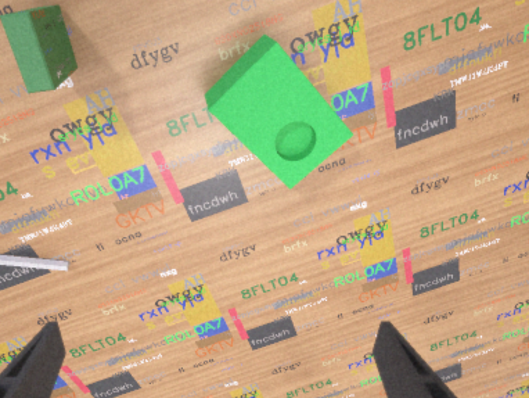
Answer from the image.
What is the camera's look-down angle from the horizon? 58°.
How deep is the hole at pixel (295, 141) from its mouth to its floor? 0.8 cm.
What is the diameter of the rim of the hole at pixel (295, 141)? 2.5 cm.
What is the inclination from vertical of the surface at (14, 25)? 90°.
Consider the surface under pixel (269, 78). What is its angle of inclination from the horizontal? 0°.
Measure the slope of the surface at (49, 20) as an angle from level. 90°.
